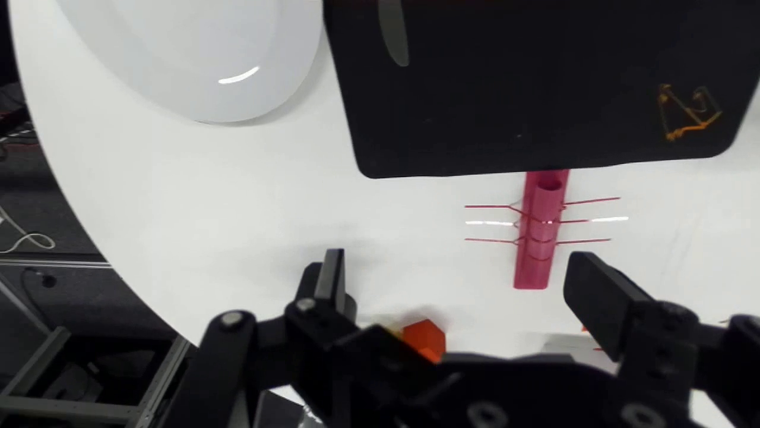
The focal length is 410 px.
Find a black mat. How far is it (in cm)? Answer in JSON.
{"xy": [504, 119], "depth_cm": 40.2}
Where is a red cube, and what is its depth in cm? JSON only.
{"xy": [424, 338], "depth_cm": 61.2}
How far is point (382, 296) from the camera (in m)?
0.608
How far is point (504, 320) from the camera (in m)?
0.605
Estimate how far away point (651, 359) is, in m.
0.089
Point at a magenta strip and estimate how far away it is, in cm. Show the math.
Position in the image: (534, 273)
Opposite edges: (520, 226), (557, 231)
Apparent size = √((557 - 520)² + (231 - 226)²) = 37 px
Physical size ≈ 4.1 cm
Depth = focal length × physical size / apparent size = 410 × 4.1 / 37 = 45.4 cm
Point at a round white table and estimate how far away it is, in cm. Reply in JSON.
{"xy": [238, 196], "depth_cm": 51.9}
